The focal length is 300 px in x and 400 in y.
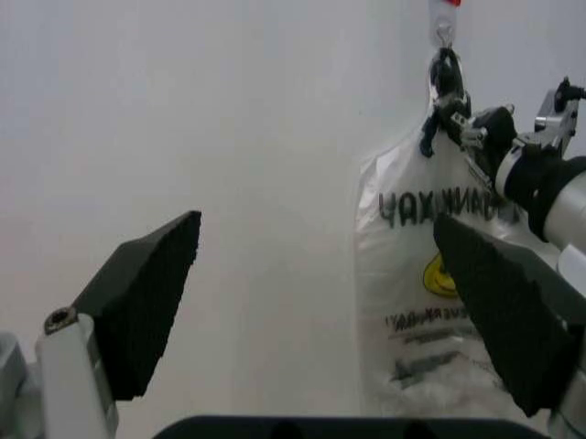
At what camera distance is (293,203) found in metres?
0.459

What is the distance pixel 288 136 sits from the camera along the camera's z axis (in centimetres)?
45.0

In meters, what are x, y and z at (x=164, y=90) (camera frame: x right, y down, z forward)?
(-0.184, -0.142, 0.431)

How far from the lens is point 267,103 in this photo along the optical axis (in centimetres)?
44.4

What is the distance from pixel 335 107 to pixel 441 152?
0.562 ft

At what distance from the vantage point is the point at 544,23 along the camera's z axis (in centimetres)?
46.4

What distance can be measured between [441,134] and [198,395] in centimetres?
49.0

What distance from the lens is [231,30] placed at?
1.416 feet

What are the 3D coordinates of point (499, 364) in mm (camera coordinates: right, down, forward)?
(64, 33, 89)

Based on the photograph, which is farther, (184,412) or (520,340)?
(184,412)

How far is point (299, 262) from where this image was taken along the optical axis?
1.532 ft

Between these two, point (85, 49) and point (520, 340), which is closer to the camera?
point (520, 340)

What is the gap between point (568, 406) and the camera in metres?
0.071

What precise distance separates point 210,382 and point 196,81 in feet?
1.149

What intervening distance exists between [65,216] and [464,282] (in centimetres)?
51.5

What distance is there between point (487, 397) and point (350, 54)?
495mm

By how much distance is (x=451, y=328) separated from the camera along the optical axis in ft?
1.600

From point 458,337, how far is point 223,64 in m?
0.498

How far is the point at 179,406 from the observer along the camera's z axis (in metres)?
0.473

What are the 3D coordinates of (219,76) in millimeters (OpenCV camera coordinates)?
(-105, -158, 436)

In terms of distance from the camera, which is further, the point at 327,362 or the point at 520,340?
the point at 327,362
